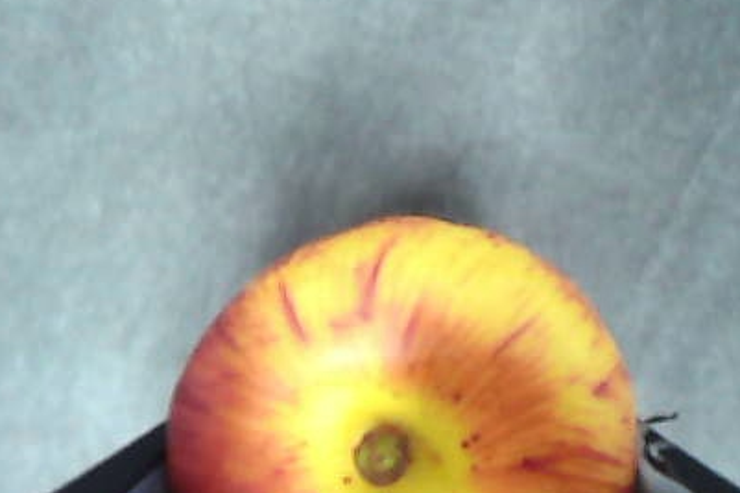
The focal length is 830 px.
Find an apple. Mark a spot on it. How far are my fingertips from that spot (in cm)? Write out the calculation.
Where the fingertips would meet: at (406, 440), depth ≈ 13.4 cm
Apple: at (403, 453), depth ≈ 10.0 cm
Forward = object depth - fingertip depth = 10.0 - 13.4 = -3.4 cm
Right of the fingertips ≈ 0.0 cm
Down from the fingertips ≈ -0.5 cm
Distance = sqrt(forward^2 + right^2 + down^2) = sqrt((-3.4)^2 + 0.0^2 + (-0.5)^2) = 3.4 cm
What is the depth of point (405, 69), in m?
0.17
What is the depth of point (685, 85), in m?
0.17
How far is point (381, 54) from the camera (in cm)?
16.9
